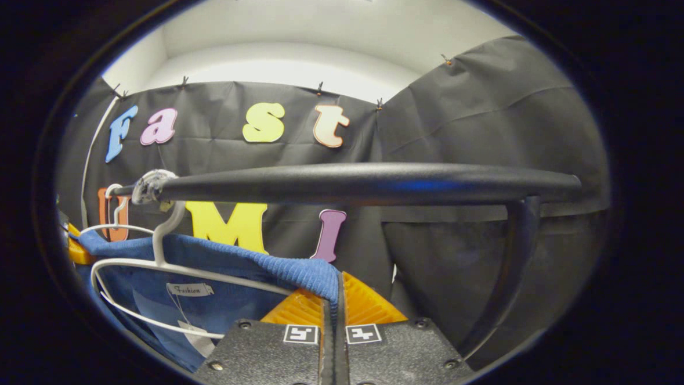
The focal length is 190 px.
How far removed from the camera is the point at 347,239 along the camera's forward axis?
73.6 cm

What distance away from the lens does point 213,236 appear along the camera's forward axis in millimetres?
592

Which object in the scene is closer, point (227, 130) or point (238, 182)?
point (238, 182)

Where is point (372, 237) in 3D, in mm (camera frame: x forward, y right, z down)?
(723, 121, 197)

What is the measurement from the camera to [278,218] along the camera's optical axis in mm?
690

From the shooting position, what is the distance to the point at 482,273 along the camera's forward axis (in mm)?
354

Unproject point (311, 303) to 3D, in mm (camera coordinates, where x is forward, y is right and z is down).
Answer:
(92, -17, 72)

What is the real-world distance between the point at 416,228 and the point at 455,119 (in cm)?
40.9

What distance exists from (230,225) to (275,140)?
405mm

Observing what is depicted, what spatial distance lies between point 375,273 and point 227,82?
1162 mm

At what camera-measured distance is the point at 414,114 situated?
628 millimetres

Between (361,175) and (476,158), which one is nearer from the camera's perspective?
(361,175)

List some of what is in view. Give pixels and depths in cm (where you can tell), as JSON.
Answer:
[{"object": "rail", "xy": [366, 181], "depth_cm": 6.4}, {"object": "hanger", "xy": [159, 265]}, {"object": "garment", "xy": [238, 266], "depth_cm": 12.1}]

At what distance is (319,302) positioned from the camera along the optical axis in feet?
0.309

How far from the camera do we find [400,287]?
0.653 metres

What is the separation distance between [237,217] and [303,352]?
708 millimetres

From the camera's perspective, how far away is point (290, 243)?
2.274ft

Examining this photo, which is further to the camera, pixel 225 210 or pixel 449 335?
pixel 225 210
